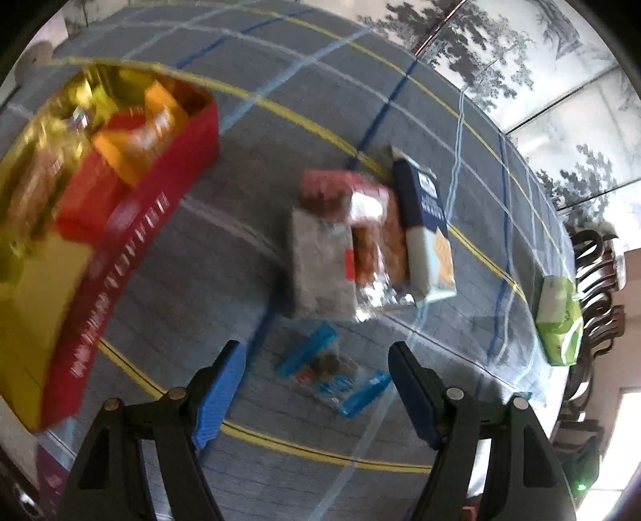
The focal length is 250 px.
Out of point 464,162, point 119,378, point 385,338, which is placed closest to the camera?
point 119,378

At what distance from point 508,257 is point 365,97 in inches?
9.78

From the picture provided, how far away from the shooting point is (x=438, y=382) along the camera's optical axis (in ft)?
0.248

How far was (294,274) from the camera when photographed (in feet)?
0.419

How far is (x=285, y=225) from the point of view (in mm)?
155

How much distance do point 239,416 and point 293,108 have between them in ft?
0.769

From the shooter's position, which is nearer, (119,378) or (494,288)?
(119,378)

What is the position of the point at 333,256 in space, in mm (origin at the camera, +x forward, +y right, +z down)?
(135, 9, -11)

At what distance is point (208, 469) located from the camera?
0.367ft

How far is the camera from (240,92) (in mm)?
162

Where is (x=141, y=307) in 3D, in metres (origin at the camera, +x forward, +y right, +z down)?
(0.120, -0.105, 0.018)

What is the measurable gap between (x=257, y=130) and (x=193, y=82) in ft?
0.308

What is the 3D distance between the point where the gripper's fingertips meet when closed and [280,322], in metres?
0.027

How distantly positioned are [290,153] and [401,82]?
0.724ft

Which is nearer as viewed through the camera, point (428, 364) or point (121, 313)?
point (121, 313)

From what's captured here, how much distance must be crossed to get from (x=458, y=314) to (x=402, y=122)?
202 mm

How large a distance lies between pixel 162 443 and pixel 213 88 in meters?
0.243

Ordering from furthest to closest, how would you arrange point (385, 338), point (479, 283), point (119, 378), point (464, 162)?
point (464, 162) > point (479, 283) > point (385, 338) > point (119, 378)

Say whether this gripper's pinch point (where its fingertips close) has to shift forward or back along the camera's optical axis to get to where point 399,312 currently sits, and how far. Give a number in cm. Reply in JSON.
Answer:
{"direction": "forward", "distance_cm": 4.1}

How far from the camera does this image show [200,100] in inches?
4.08

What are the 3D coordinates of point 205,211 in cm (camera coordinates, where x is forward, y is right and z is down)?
(14.1, -7.0, -4.2)

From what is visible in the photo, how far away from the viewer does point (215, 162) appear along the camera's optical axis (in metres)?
0.147

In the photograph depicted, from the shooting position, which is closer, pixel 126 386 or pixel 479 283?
pixel 126 386

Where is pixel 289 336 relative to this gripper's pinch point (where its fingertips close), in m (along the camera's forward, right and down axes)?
(0.014, -0.016, 0.001)

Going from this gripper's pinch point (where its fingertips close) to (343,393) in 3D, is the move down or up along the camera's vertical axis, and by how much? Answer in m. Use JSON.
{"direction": "down", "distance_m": 0.036}

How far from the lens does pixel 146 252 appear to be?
125 millimetres

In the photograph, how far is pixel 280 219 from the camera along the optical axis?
155 mm
